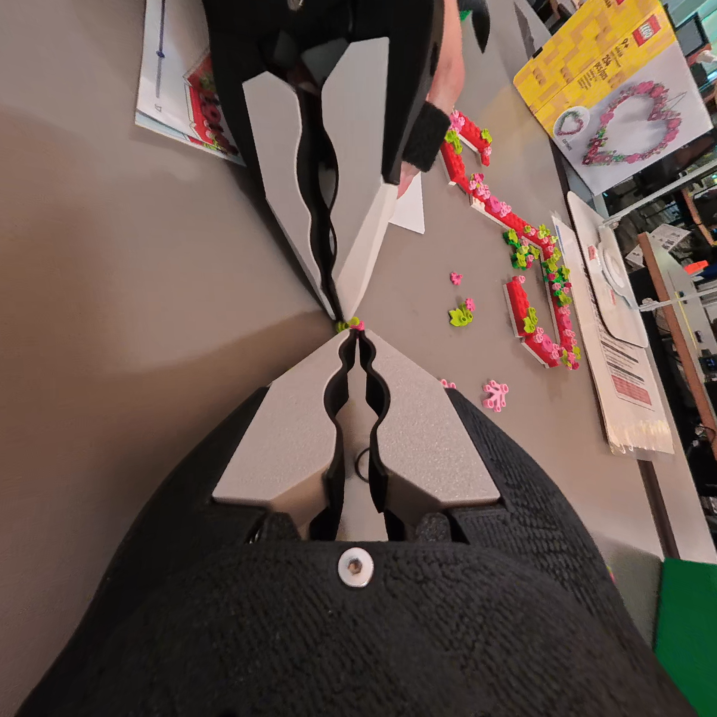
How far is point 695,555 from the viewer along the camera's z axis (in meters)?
0.353

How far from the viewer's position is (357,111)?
10.8 cm

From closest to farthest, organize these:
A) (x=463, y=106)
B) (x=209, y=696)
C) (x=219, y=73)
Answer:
(x=209, y=696) → (x=219, y=73) → (x=463, y=106)

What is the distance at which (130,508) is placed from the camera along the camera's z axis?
0.317ft

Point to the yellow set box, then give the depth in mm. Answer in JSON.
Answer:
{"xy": [613, 85], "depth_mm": 399}

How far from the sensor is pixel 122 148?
123 millimetres

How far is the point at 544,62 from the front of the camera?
402 millimetres

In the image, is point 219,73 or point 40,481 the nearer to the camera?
point 40,481

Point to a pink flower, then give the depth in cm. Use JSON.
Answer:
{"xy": [469, 304], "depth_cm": 21.9}

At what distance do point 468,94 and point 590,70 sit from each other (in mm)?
208

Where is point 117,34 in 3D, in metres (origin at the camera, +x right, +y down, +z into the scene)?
(-0.107, -0.144, 0.134)

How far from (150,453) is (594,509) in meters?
0.325

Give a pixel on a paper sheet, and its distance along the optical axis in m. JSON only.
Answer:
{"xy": [620, 349], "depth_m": 0.392}

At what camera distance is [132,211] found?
0.119 metres

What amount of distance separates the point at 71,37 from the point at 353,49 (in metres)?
0.121

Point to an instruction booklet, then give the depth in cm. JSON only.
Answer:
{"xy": [170, 89], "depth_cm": 14.0}

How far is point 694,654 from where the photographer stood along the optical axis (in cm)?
22.8

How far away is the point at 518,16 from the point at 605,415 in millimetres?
731

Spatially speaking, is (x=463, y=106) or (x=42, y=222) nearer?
(x=42, y=222)

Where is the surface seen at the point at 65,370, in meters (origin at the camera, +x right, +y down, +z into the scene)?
(-0.094, 0.004, 0.097)

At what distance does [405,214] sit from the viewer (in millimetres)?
214
